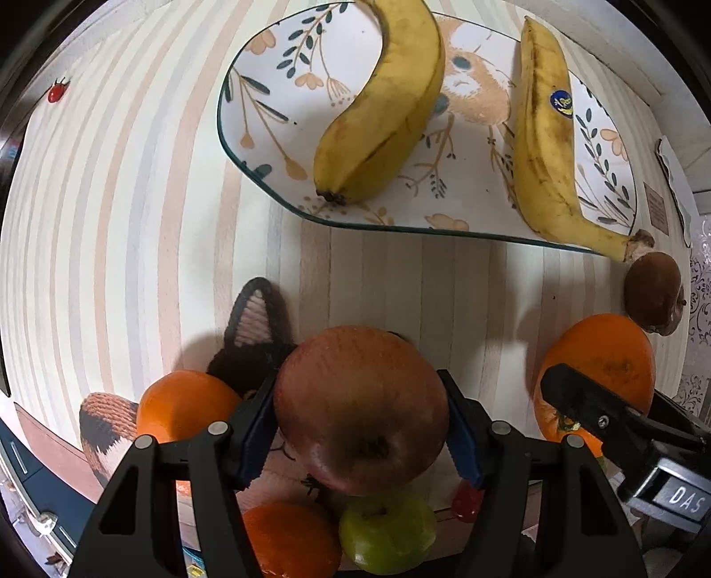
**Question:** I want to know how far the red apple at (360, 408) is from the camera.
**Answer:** ~73 millimetres

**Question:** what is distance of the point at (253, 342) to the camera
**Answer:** ~126 millimetres

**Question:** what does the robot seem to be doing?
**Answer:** it seems to be picking up or placing a piece of fruit with its gripper.

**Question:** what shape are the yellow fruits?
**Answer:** they're long and curved.

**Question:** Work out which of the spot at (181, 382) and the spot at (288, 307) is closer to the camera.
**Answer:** The spot at (181, 382)

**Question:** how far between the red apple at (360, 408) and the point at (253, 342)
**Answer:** ~75 millimetres

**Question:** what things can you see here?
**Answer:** bananas, a patterned plate, an apple, orange fruits, a green fruit

